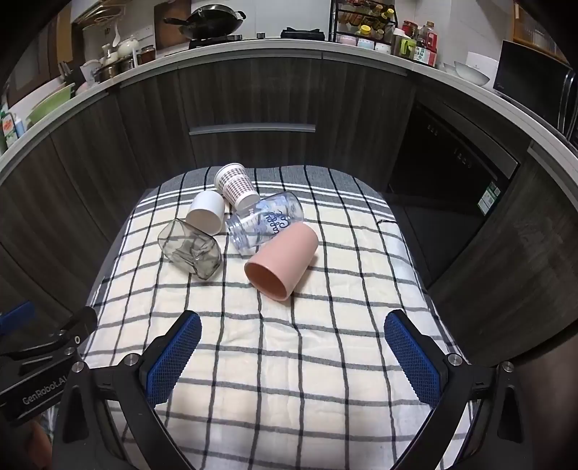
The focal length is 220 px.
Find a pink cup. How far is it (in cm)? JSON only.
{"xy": [277, 266], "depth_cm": 28.2}
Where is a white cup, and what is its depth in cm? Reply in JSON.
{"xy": [205, 214], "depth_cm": 35.8}
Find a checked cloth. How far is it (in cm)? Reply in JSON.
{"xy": [300, 382], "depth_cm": 25.1}
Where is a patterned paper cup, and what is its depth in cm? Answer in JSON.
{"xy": [231, 180], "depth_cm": 41.2}
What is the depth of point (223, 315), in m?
0.306
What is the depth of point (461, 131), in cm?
45.2
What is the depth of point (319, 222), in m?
0.430
